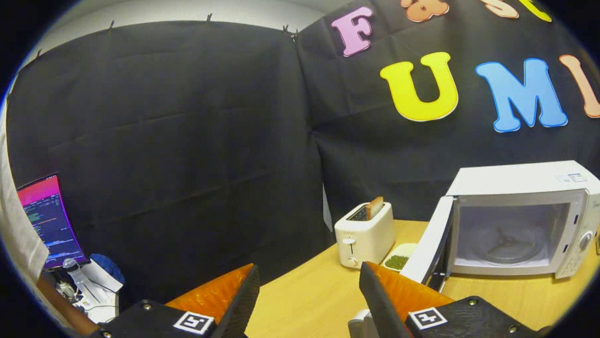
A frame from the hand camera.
### Tell me how far into the scene the wooden table @ (309, 312) sits, measured from the camera.
0.393 m.

### How far does the white toaster @ (364, 235) lie from the point of view of this shot?
0.503 m.

### What's the 3D distance pixel (188, 312) to the wooden table @ (309, 312)?
0.453 m.

### Is pixel (270, 75) more distant from the camera than 0.4 m? Yes or no?
Yes.

### Is the distance from the camera to pixel (460, 313) smaller than the distance from the camera to pixel (211, 78)? Yes or no?
Yes.

### what is distance of pixel (225, 268) to the camera
0.778 m.

### How far does the white toaster @ (364, 235) sit from pixel (225, 268)?
0.619 m.

### What's the distance from my viewpoint to pixel (188, 312)?
0.065 m.

